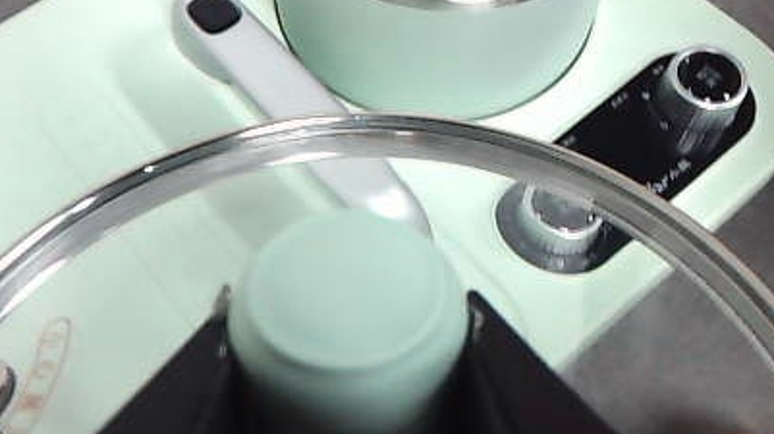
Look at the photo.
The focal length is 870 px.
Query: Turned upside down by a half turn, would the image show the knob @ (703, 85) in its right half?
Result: no
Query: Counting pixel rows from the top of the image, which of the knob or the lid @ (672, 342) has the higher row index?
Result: the lid
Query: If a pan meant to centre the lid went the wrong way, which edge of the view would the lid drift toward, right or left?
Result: right
